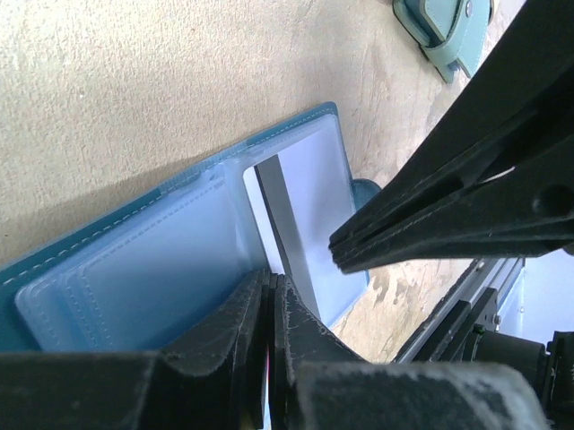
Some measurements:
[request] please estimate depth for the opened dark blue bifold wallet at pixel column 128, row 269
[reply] ~110 mm
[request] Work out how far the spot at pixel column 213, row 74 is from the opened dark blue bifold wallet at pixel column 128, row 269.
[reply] ~70 mm
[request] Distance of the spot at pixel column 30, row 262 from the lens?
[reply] ~95 mm
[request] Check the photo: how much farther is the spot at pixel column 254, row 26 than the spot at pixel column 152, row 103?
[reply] ~28 mm
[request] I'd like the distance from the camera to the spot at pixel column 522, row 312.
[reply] ~623 mm
